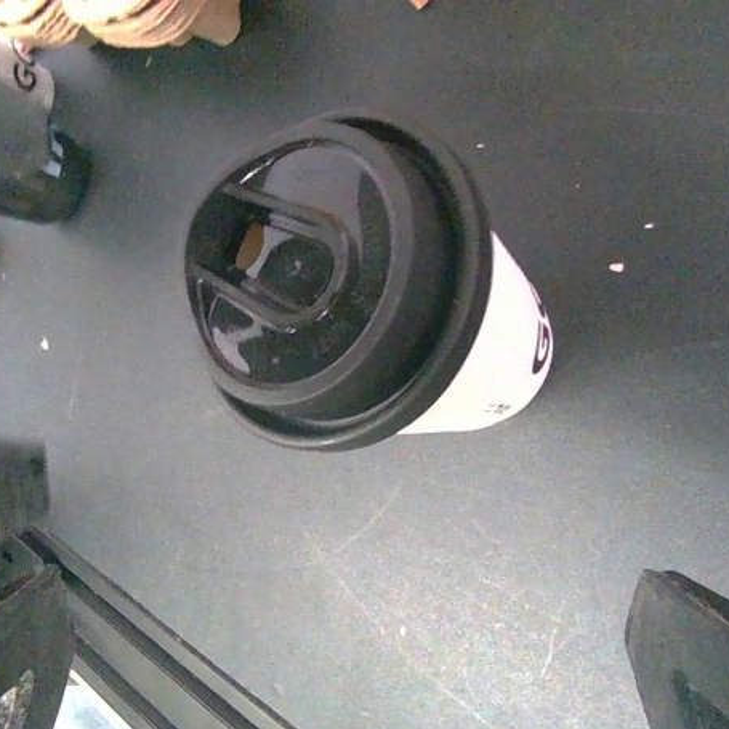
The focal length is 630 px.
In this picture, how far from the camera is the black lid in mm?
Somewhere near 149mm.

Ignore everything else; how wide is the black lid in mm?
76mm or so.

